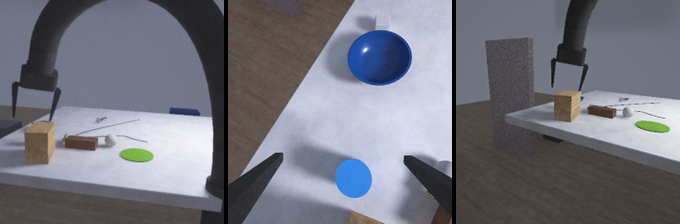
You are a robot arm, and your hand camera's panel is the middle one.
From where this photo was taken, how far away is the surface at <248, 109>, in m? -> Somewhere near 1.294 meters.
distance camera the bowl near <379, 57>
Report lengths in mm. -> Roughly 244 millimeters from the viewpoint.
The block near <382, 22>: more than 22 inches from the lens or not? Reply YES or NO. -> NO
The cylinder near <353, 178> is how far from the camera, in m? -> Close to 0.168 meters.
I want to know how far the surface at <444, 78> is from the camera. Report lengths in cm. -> Depth: 23.1 centimeters.
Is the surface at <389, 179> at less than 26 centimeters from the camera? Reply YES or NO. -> YES
